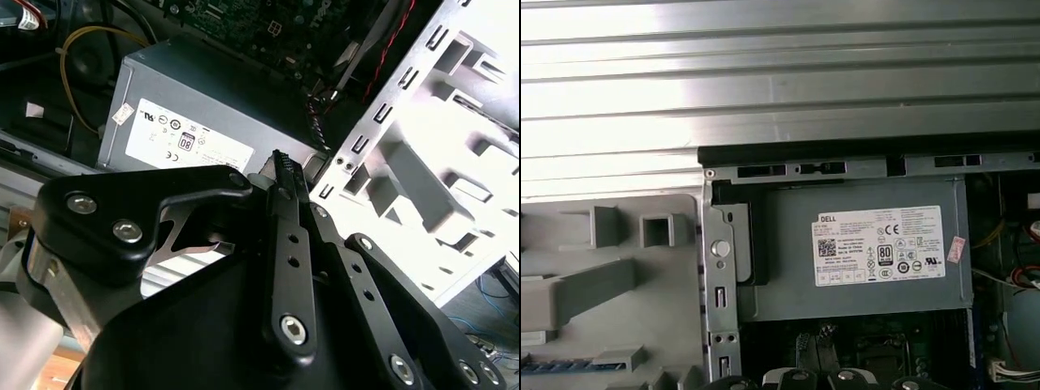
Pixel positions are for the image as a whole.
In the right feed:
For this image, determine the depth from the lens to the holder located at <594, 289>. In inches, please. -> Maybe 11.3 in.
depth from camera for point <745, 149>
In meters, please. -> It's 0.208 m away.
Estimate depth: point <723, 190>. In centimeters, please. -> Point <723, 190> sits about 20.9 cm away.
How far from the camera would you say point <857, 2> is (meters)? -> Roughly 0.385 m from the viewpoint.
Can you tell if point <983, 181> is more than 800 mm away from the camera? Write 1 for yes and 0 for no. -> 0
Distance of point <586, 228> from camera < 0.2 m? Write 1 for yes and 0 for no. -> 0
